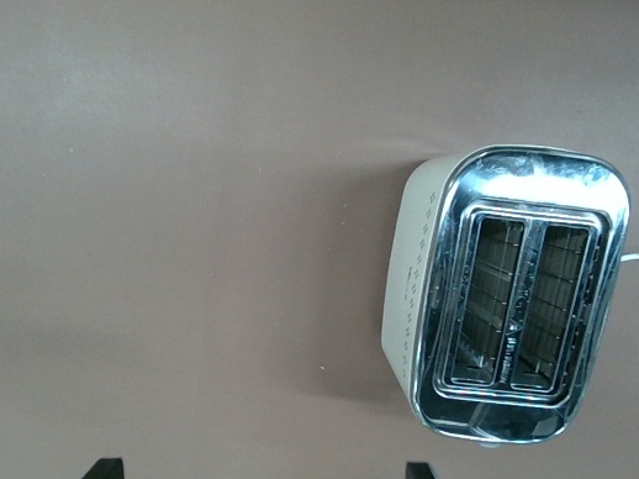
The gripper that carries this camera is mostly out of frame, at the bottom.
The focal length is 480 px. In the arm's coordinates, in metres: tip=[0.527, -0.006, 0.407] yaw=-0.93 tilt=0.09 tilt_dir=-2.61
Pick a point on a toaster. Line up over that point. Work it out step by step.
Toaster: pixel (510, 237)
Spot straight below the gripper: (291, 279)
Gap right in the picture ≈ 0.187 m
Gap up in the picture ≈ 0.059 m
Picture right, in the arm's axes = (cos(yaw), sin(yaw)) = (cos(-0.93), sin(-0.93)) = (0.598, -0.802)
Picture up, in the arm's axes = (-sin(yaw), cos(yaw)) = (0.802, 0.598)
Move = gap right × picture right + gap up × picture up = 0.187 × (0.598, -0.802) + 0.059 × (0.802, 0.598) = (0.159, -0.115) m
New position = tip + move = (0.527, -0.006) + (0.159, -0.115) = (0.686, -0.121) m
Length of the move = √(0.159² + (-0.115)²) = 0.196 m
Lined up already (within 0.02 m)? 0.196 ≥ 0.02, so no
